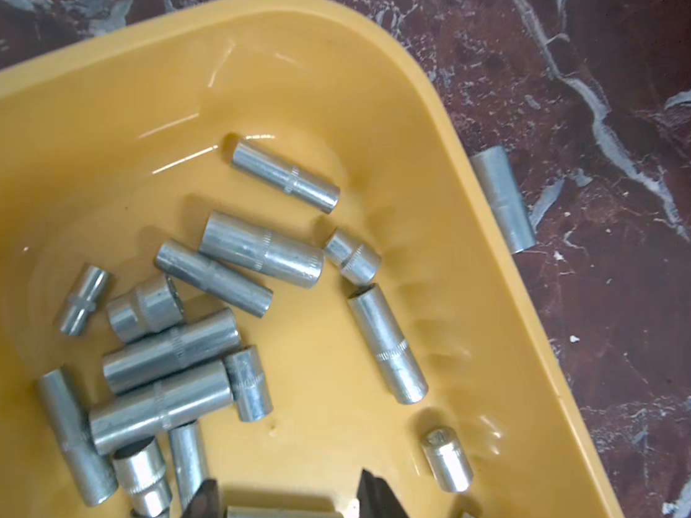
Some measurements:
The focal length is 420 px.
What is the longest dimension of the stubby socket at <150, 309>? No need to be exact. Answer: It's 1 in long.
